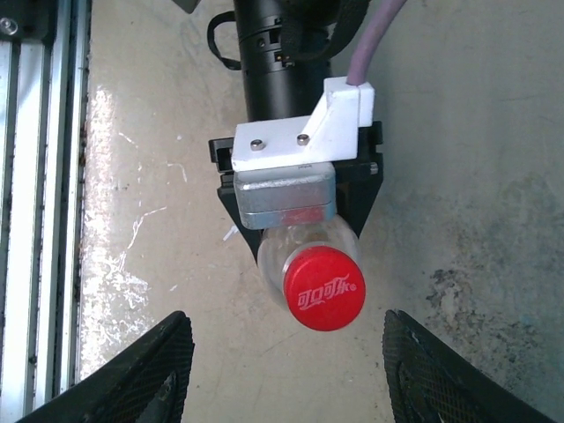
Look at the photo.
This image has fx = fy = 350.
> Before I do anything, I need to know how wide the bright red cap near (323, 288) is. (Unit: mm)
Approx. 29 mm
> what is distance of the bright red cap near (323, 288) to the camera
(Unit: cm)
Approx. 12 cm
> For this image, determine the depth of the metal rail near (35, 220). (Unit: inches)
Approx. 13 in
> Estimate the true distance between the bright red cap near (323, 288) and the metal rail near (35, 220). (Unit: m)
Approx. 0.34 m
